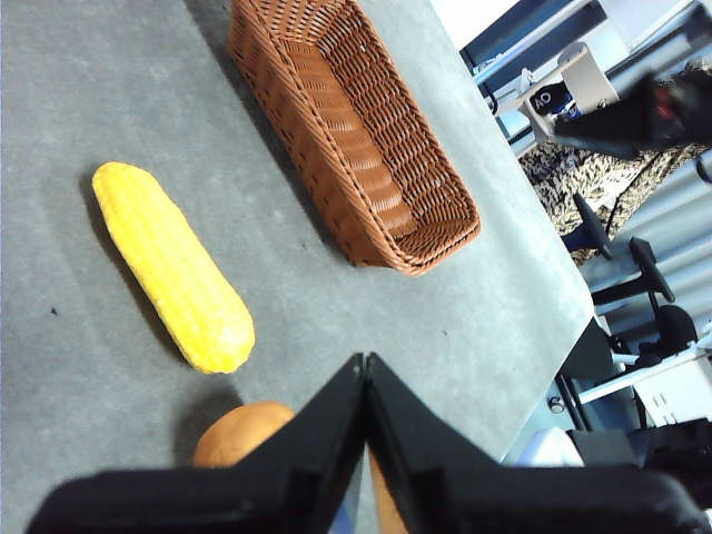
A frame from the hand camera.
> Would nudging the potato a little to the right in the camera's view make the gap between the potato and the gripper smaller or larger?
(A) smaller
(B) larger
(A)
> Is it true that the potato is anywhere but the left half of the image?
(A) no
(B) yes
(A)
